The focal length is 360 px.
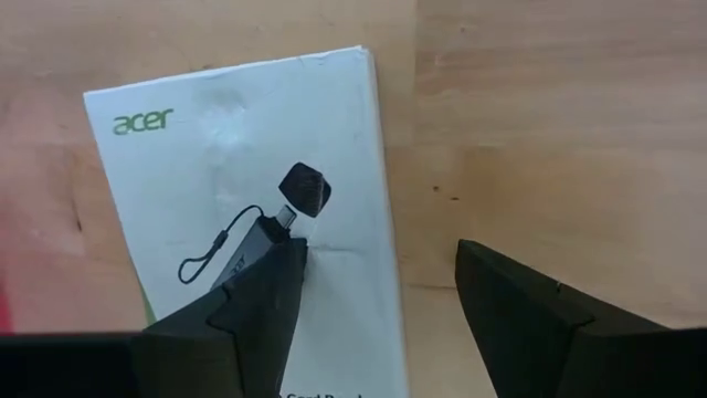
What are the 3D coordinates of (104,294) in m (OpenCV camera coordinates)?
(-0.093, 0.037, 0.134)

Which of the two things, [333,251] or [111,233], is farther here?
[111,233]

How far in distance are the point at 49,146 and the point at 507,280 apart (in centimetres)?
14.7

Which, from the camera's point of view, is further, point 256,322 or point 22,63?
point 22,63

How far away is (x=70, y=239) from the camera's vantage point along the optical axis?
0.425 ft

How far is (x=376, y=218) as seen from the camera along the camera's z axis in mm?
93

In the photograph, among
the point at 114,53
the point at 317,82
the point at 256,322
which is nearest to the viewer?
the point at 256,322

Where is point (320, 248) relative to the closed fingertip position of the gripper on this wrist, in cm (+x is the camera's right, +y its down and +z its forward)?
(-1.9, -0.5, -1.2)

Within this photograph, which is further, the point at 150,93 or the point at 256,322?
the point at 150,93

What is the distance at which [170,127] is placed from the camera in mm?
96

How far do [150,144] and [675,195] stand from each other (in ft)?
0.456

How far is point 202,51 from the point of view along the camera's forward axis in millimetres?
102

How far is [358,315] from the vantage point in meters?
0.101

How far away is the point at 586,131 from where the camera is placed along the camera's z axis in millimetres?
91

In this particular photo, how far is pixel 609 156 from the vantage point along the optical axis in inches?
3.60

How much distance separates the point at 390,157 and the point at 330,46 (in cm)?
3.4

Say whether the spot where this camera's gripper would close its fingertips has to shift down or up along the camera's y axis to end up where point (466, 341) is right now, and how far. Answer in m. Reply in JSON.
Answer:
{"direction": "down", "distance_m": 0.027}

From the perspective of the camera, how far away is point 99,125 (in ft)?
0.327

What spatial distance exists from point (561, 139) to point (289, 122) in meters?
0.070

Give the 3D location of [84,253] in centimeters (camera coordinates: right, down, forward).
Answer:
(-9.8, 2.1, 13.0)

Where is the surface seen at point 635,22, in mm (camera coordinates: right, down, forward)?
(66, -40, 83)

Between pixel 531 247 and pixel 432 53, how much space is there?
0.060 meters

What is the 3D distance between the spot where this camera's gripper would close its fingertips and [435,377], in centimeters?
4.6

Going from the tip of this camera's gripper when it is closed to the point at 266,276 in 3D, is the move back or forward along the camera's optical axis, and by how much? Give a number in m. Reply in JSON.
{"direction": "back", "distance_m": 0.030}

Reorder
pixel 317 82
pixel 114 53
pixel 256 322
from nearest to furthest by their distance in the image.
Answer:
pixel 256 322 → pixel 317 82 → pixel 114 53

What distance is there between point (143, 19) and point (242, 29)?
0.101 ft

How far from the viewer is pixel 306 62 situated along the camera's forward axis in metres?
0.086
